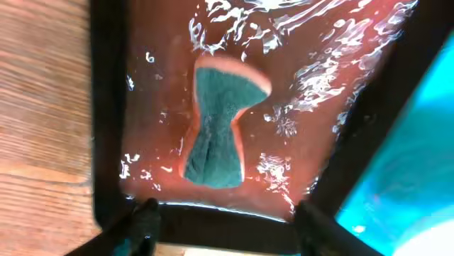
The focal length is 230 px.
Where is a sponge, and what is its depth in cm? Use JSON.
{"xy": [232, 87], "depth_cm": 14.0}
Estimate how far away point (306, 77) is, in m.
0.16
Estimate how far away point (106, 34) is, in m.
0.13
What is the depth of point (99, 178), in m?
0.16
